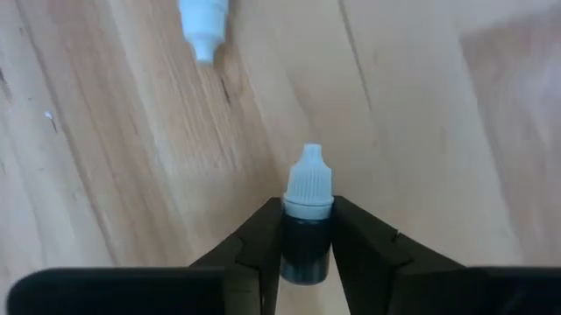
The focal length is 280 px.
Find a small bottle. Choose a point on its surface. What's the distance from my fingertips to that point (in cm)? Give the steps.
Where the fingertips would meet: at (308, 209), depth ≈ 11.0 cm
Small bottle: at (209, 31), depth ≈ 10.5 cm
Ahead = object depth - fingertip depth = 10.5 - 11.0 = -0.5 cm
Right of the fingertips ≈ -3.7 cm
Down from the fingertips ≈ -6.7 cm
Distance = √(ahead² + right² + down²) = √((-0.5)² + (-3.7)² + (-6.7)²) = 7.7 cm
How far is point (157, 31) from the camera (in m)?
0.117
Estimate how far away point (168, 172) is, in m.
0.119
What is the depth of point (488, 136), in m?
0.120
